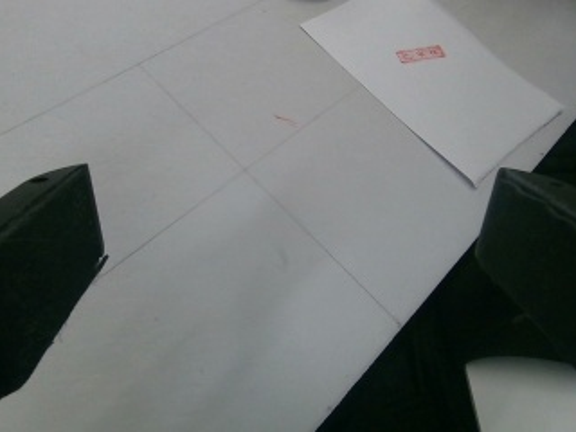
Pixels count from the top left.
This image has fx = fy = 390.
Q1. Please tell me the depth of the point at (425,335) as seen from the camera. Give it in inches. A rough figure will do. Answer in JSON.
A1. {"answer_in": 9}

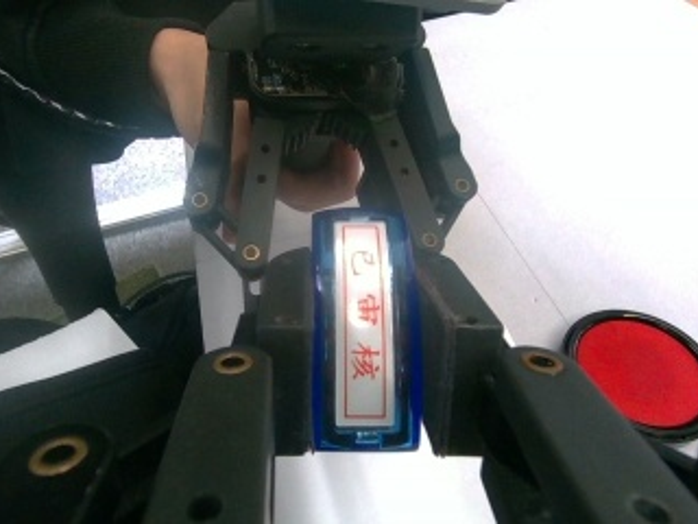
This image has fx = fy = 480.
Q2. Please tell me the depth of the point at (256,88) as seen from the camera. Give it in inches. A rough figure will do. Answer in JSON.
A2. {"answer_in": 6}

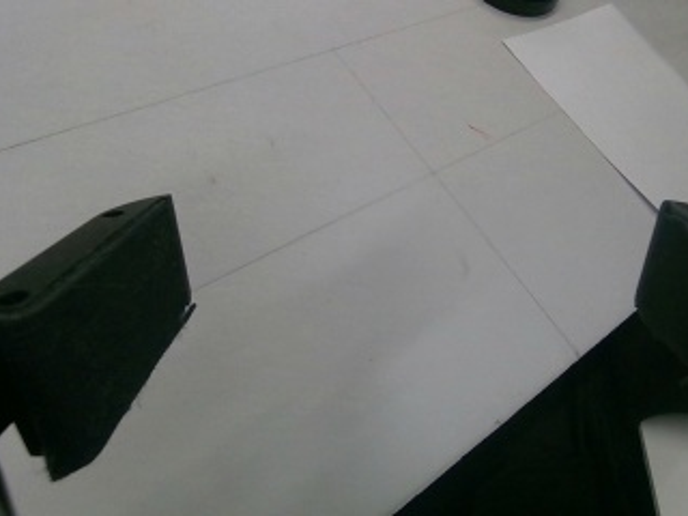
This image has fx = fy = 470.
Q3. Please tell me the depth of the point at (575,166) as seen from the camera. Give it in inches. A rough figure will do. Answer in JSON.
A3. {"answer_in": 10}

